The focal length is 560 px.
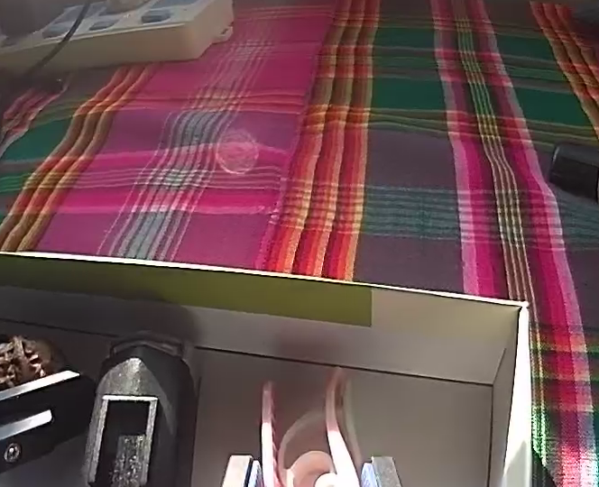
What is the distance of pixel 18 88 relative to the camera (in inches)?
13.50

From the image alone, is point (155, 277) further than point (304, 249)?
No

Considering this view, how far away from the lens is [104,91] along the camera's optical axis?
0.311 meters

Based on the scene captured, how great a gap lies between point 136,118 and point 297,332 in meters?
0.177

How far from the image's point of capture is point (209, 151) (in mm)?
246

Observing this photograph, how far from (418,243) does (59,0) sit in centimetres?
35.2

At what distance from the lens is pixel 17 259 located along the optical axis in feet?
0.515

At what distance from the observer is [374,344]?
5.66 inches

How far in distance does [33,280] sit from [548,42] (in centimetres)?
32.8

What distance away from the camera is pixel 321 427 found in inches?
5.57

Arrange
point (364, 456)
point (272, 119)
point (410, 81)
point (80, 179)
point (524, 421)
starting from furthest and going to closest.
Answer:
point (410, 81) → point (272, 119) → point (80, 179) → point (364, 456) → point (524, 421)

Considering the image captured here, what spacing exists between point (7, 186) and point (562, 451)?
0.263 meters

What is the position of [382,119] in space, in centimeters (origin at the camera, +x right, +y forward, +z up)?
(3.8, 25.3, 5.8)

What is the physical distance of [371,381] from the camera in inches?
5.93

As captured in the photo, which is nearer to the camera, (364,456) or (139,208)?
(364,456)

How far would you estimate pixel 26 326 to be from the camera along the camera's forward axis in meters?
0.179

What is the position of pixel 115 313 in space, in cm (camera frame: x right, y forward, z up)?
(-5.6, 16.2, -2.0)

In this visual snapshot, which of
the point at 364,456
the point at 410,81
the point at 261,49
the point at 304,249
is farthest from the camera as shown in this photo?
the point at 261,49

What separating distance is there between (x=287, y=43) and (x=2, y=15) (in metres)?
0.220

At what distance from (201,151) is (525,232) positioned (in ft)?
0.465

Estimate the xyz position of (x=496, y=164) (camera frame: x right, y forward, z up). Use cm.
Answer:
(8.2, 22.3, 3.5)

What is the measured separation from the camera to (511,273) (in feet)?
0.589

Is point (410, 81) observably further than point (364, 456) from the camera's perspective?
Yes
